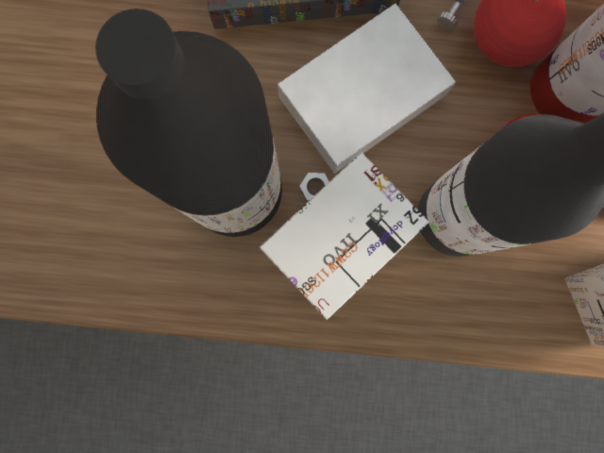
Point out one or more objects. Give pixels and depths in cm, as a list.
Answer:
- bottle (187, 123): 24.2 cm

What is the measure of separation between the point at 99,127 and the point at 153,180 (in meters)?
0.04

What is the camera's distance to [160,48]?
0.21 metres

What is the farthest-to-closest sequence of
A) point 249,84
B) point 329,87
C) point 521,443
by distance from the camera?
point 521,443 > point 329,87 > point 249,84

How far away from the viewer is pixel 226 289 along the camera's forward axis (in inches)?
19.93

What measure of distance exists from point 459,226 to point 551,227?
3.63 inches

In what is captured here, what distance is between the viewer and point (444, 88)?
0.49 m

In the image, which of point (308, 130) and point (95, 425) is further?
point (95, 425)

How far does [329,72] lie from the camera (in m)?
0.49

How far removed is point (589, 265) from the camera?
0.51 metres

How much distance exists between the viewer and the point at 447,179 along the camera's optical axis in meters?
0.42

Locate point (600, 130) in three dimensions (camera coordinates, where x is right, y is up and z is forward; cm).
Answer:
(13.1, 4.2, 24.1)

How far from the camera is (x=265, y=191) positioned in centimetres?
38.5

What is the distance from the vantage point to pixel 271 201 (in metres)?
0.44

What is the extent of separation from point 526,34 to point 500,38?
20 mm

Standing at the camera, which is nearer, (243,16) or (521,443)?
(243,16)

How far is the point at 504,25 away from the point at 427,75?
2.90 inches

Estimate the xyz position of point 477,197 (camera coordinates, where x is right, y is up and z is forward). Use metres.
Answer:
(0.109, 0.018, 0.342)
